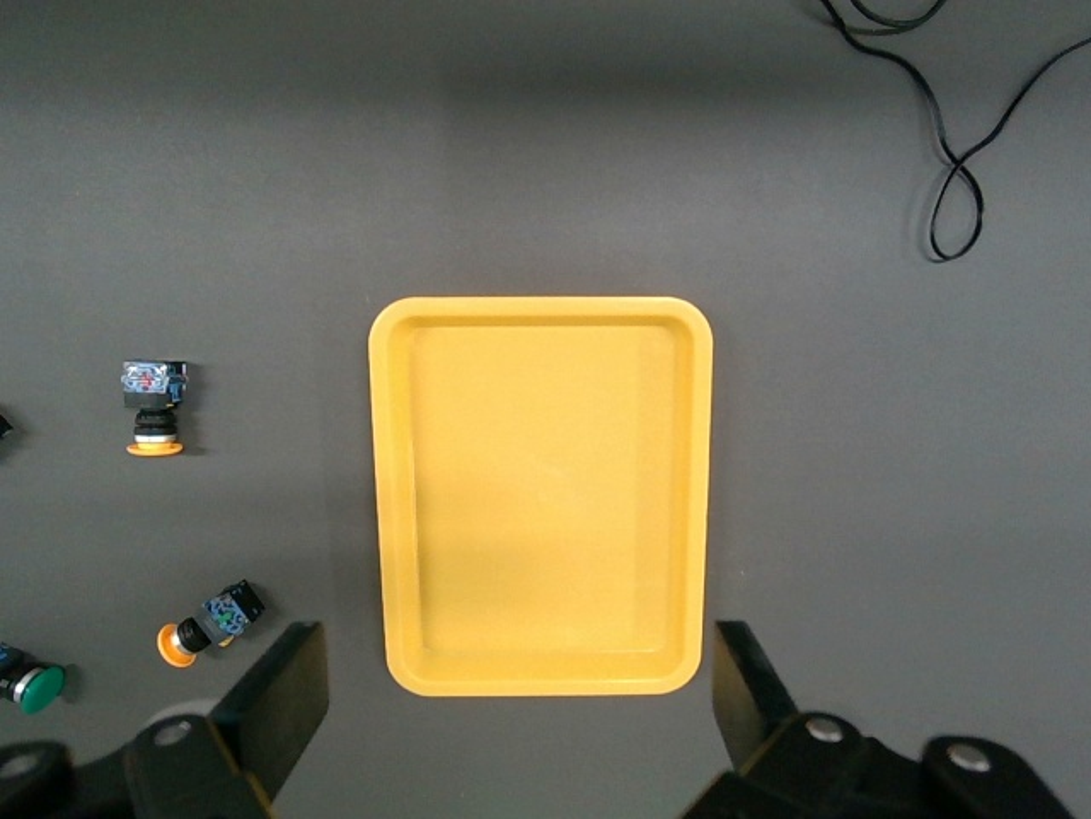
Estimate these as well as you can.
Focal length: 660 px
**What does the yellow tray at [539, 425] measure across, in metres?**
0.265

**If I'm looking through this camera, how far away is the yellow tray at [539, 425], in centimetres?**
55.0

